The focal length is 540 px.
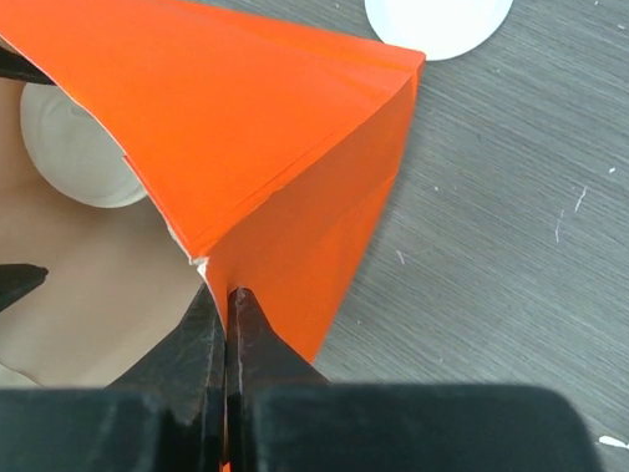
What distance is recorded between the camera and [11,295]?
0.669ft

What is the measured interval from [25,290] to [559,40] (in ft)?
1.148

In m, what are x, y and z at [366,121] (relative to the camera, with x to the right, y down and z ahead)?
(0.017, -0.040, 0.191)

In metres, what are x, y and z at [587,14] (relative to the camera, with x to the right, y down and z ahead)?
(0.171, -0.141, 0.366)

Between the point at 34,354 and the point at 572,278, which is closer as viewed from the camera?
the point at 34,354

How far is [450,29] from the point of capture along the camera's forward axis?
1.204 ft

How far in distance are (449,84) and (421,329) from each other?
0.163 meters

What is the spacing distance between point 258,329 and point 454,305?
275 mm

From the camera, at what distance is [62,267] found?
0.269 m

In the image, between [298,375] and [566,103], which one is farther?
[566,103]

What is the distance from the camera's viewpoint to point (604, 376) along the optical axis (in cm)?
34.9

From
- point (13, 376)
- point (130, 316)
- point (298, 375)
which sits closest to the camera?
point (298, 375)

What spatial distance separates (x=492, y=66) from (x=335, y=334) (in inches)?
8.06

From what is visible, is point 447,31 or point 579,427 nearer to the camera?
point 579,427

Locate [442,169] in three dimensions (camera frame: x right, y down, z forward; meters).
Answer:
(0.083, -0.043, 0.369)

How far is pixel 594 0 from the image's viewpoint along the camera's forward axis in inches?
14.41

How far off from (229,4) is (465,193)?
0.717ft

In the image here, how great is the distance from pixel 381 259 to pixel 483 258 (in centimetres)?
6.3

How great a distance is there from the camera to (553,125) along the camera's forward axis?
0.363m

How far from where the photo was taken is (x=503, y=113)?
14.46 inches

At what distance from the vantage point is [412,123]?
1.226 ft

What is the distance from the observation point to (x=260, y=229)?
135 mm

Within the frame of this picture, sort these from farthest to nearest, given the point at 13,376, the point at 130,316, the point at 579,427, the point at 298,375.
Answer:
the point at 130,316, the point at 13,376, the point at 298,375, the point at 579,427
